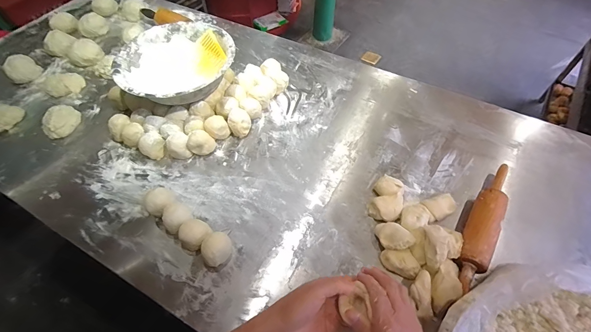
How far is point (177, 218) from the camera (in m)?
0.562
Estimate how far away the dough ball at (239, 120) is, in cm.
72.9
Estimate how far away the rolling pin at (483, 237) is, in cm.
57.4
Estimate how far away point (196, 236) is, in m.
0.537
